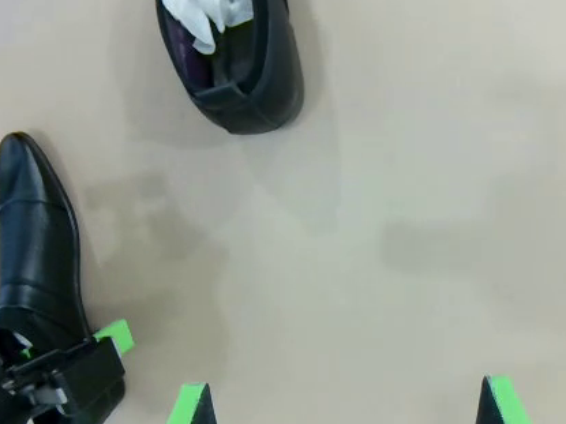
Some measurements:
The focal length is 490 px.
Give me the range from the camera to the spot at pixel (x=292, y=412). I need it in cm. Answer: Roughly 39 cm
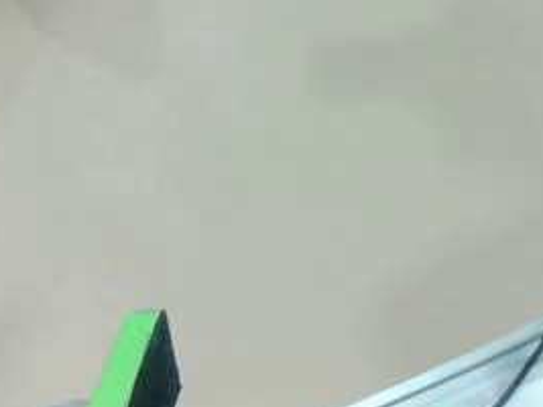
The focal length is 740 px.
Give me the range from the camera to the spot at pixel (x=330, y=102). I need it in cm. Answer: Roughly 38 cm
